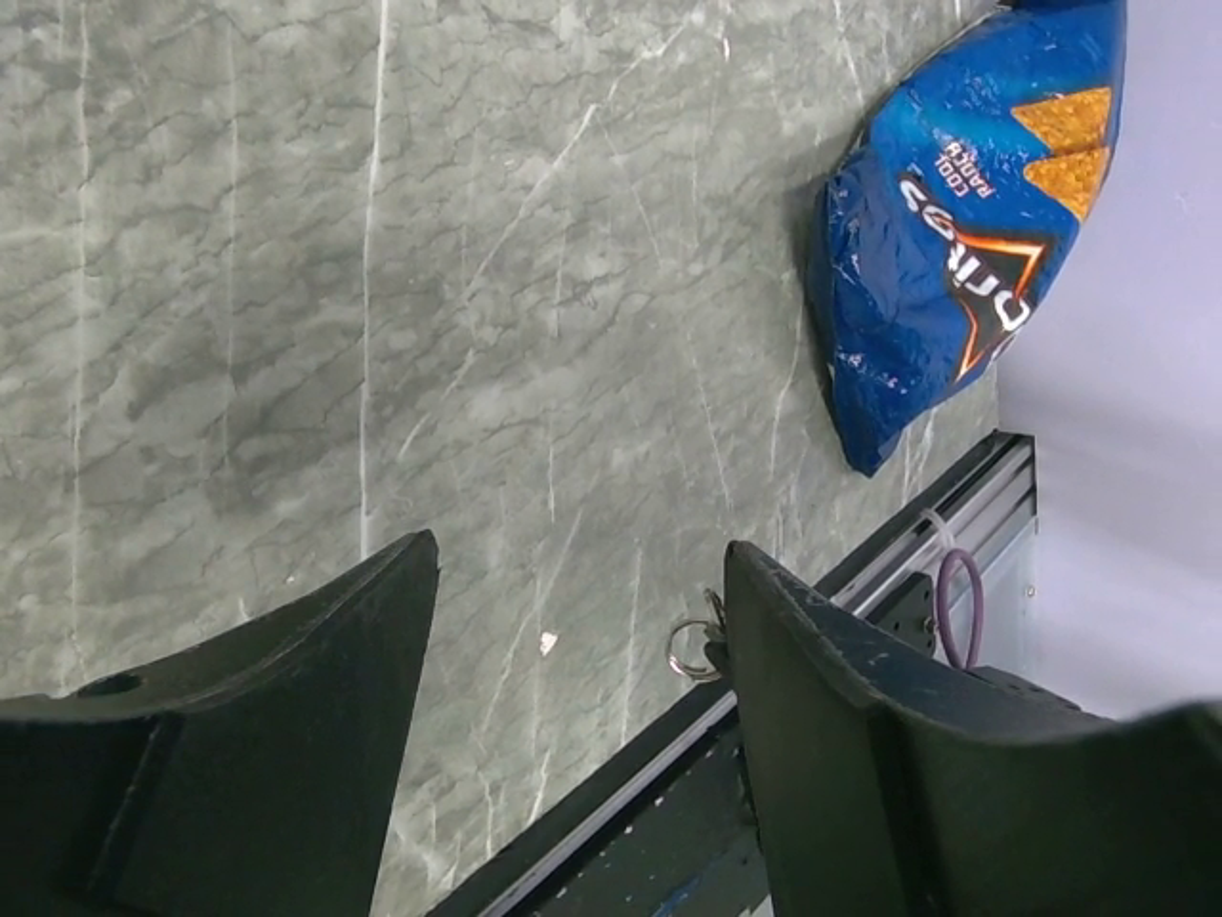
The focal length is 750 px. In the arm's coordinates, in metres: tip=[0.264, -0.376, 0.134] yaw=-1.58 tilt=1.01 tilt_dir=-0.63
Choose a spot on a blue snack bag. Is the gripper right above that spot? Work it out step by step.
Blue snack bag: at (957, 205)
Where the gripper would land: (335, 483)
Offset right in the image ~ 0.333 m
Offset up in the image ~ 0.130 m
Image right, in the arm's axes = (cos(yaw), sin(yaw)) = (cos(-1.58), sin(-1.58)) = (-0.009, -1.000)
Image up, in the arm's axes = (-sin(yaw), cos(yaw)) = (1.000, -0.009)
Move = offset right * image right + offset up * image up = 0.333 * (-0.009, -1.000) + 0.130 * (1.000, -0.009) = (0.127, -0.334) m
Goal = tip + move = (0.264, -0.376) + (0.127, -0.334) = (0.391, -0.710) m
Distance to move = sqrt(0.127**2 + (-0.334)**2) = 0.357 m
Lined up (within 0.02 m)? 0.357 >= 0.02, so no
